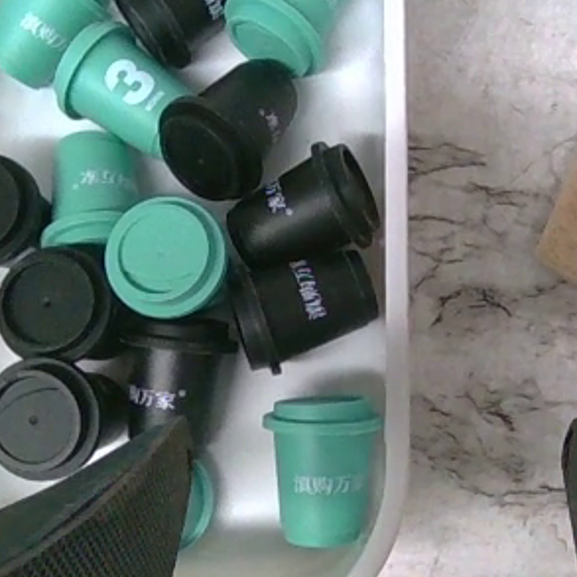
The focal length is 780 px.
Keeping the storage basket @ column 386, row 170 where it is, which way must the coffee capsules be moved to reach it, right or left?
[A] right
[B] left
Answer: A
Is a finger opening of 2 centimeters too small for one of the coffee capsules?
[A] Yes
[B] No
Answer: A
